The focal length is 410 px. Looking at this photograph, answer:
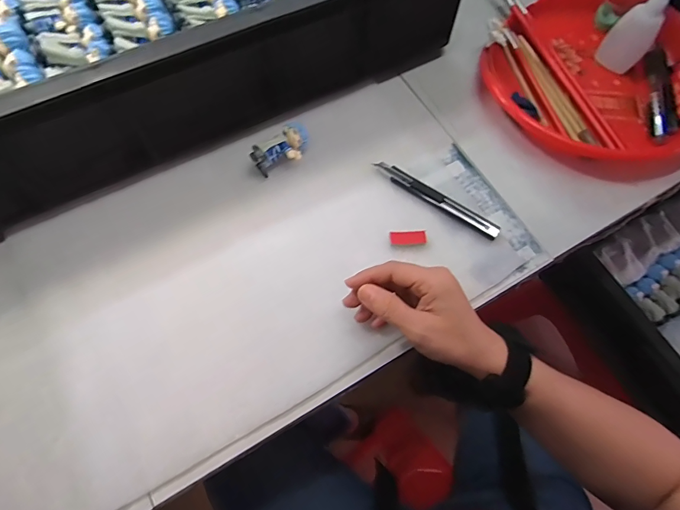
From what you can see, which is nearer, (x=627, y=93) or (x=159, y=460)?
(x=159, y=460)

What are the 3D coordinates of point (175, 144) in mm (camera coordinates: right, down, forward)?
(-167, -113, 419)

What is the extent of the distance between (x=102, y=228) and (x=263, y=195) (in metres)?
0.155

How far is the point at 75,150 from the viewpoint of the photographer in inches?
14.85

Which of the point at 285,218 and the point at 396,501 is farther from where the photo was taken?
the point at 396,501

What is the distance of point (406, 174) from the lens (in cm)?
41.3

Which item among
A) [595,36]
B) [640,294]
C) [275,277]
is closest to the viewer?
[275,277]

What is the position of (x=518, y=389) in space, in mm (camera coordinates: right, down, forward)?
(138, 104, 317)

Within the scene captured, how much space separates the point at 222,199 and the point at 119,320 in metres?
0.145

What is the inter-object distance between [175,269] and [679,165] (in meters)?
0.525

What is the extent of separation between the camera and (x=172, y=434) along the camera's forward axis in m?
0.330

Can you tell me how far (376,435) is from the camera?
81.1 cm

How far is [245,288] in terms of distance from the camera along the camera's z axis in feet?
1.236

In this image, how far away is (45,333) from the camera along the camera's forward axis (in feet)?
1.162

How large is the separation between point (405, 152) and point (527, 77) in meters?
0.171

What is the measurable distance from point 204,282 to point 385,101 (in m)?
0.269

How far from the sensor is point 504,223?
1.329 ft

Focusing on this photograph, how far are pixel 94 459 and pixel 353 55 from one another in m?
0.449

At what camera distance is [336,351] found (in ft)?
1.167

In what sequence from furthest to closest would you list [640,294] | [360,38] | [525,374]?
[640,294], [360,38], [525,374]

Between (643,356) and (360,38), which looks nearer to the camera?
(360,38)

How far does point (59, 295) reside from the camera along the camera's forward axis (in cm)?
36.8

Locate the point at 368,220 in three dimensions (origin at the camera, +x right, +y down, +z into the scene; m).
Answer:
(0.027, -0.033, 0.395)
